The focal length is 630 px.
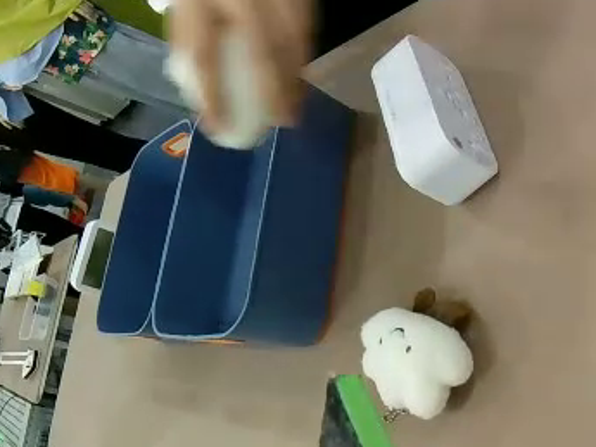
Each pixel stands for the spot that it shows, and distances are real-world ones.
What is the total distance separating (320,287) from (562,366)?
0.852 feet

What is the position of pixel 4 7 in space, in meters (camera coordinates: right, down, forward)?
(-1.039, -0.792, 1.987)

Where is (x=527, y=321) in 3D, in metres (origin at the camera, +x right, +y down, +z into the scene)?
(0.161, 0.067, 0.412)

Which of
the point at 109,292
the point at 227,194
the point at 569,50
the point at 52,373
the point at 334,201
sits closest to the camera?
the point at 569,50

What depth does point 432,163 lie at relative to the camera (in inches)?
17.56

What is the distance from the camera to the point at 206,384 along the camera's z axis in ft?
2.39

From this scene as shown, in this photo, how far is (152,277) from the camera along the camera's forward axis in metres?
0.89

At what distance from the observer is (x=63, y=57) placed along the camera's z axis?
208.8 cm

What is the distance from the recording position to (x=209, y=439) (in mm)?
684

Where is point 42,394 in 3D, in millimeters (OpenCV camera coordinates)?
(-814, 561, 1850)

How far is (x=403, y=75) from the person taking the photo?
0.49 meters

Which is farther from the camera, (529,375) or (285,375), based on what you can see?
(285,375)

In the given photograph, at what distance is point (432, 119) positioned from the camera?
0.45 metres

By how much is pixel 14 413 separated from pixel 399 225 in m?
1.98

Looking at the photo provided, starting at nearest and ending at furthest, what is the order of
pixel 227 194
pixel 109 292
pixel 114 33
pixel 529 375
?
1. pixel 529 375
2. pixel 227 194
3. pixel 109 292
4. pixel 114 33

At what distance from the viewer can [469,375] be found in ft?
1.44

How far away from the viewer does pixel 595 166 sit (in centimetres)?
40.4

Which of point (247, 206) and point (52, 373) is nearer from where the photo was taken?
point (247, 206)

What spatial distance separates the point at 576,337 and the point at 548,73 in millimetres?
206

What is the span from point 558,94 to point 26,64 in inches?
80.95

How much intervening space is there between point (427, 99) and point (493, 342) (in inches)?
7.25

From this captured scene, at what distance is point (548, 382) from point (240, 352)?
38.7 cm
